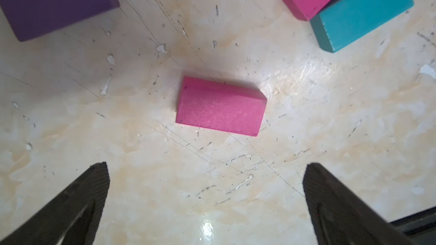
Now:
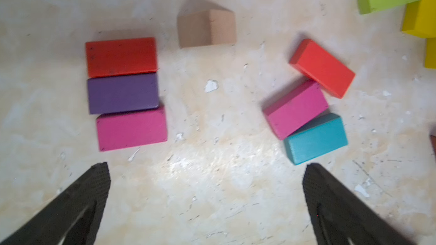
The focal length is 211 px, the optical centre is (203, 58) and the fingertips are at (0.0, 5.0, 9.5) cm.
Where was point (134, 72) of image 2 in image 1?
out of view
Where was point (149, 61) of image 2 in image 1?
out of view
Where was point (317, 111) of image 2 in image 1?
out of view
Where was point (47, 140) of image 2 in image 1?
out of view
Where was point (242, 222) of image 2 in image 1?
[268, 139]
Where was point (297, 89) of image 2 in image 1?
out of view
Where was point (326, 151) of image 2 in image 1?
[379, 24]
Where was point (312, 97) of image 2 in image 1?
out of view
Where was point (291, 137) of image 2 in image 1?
[324, 13]
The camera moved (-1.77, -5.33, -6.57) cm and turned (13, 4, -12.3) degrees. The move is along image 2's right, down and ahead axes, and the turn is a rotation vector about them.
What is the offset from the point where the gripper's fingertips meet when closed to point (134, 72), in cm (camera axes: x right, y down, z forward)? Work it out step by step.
Match in image 1: out of view, so can't triangulate
Estimated depth ≈ 18.9 cm
Right of the camera = (x - centre x) · depth / focal length = (134 - 203) · 18.9 / 211 = -6.2 cm
Down from the camera = (y - centre y) · depth / focal length = (72 - 58) · 18.9 / 211 = 1.3 cm
Offset = (right, down, depth) - fingertips = (-6.2, 1.3, 18.9) - (0.0, 5.0, 9.5) = (-6.2, -3.7, 9.4) cm
Between the fingers? no
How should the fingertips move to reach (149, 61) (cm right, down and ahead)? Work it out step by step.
Match in image 1: out of view, so can't triangulate
Estimated depth ≈ 19.0 cm
Right of the camera = (x - centre x) · depth / focal length = (149 - 203) · 19.0 / 211 = -4.9 cm
Down from the camera = (y - centre y) · depth / focal length = (61 - 58) · 19.0 / 211 = 0.3 cm
Offset = (right, down, depth) - fingertips = (-4.9, 0.3, 19.0) - (0.0, 5.0, 9.5) = (-4.9, -4.7, 9.5) cm
Between the fingers? no
